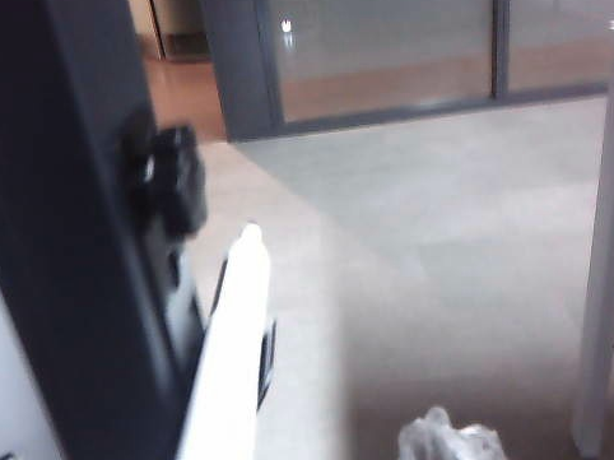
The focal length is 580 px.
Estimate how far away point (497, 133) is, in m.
2.479
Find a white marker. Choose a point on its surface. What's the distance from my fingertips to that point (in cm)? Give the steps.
Where the fingertips would meet: at (210, 459), depth ~ 9.6 cm
White marker: at (224, 402), depth ~ 12.4 cm
Forward = object depth - fingertip depth = 12.4 - 9.6 = 2.8 cm
Right of the fingertips ~ 0.0 cm
Down from the fingertips ~ -0.1 cm
Distance = sqrt(forward**2 + right**2 + down**2) = sqrt(2.8**2 + 0.0**2 + (-0.1)**2) = 2.8 cm
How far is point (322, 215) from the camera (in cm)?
204.8
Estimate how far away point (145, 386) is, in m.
0.125
